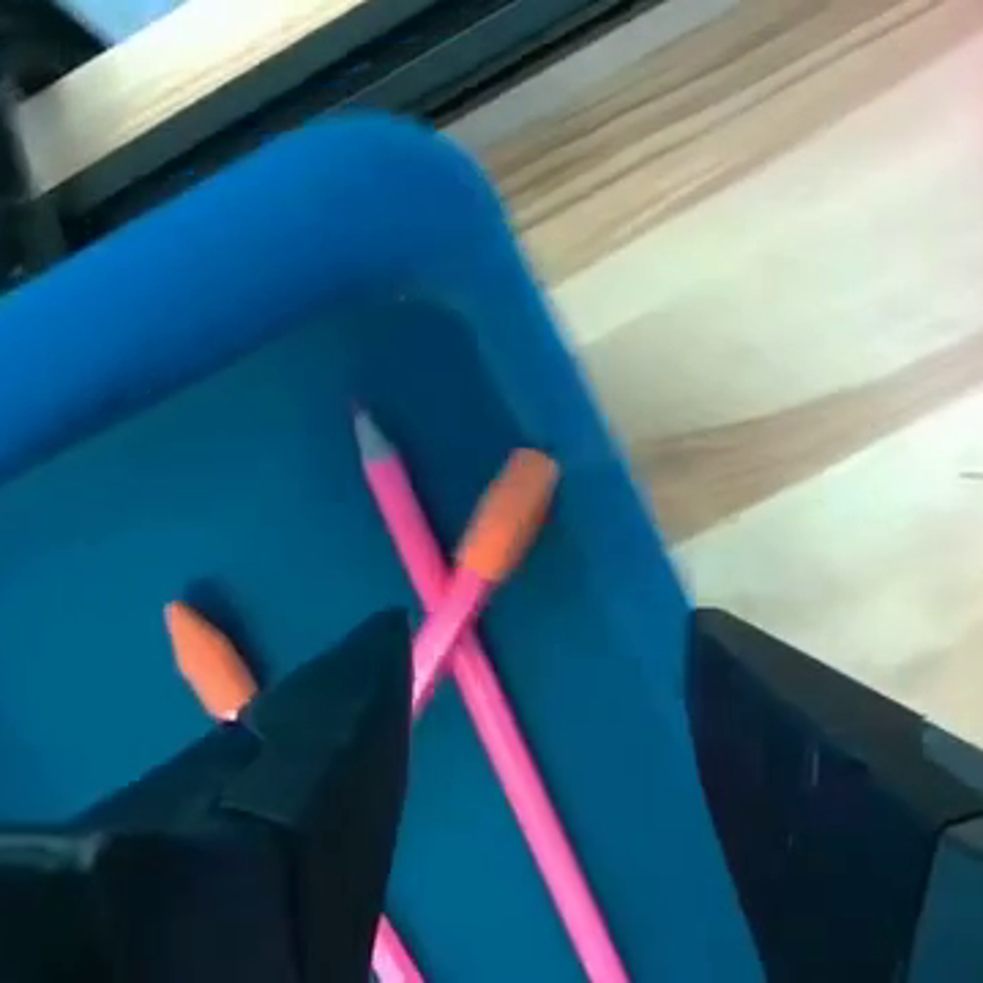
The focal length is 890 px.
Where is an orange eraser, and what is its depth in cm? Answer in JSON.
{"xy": [511, 509], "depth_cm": 16.9}
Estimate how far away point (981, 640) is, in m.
0.180
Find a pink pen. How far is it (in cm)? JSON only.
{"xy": [383, 468], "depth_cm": 17.6}
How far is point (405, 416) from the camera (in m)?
0.178
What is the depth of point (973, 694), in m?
0.181
